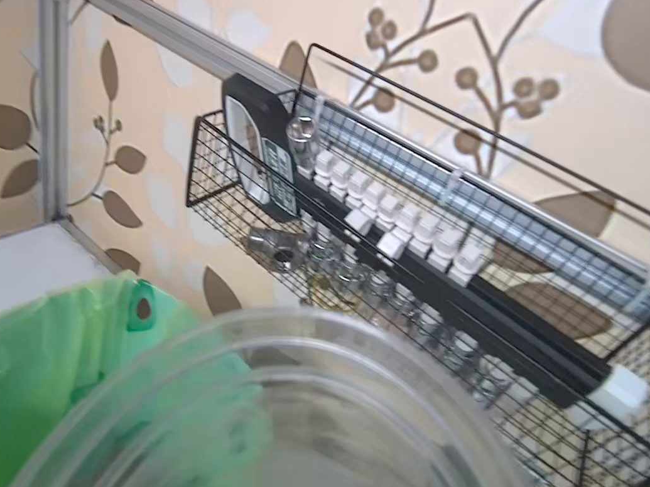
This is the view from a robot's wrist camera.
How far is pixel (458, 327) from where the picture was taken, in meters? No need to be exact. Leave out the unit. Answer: 0.29
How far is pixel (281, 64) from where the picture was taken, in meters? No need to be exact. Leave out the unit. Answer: 0.48
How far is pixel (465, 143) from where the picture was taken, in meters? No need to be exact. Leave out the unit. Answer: 0.41
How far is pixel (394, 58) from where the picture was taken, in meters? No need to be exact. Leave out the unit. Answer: 0.42
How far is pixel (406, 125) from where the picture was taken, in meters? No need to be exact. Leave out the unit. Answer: 0.43
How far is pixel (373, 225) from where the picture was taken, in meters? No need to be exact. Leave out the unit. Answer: 0.28
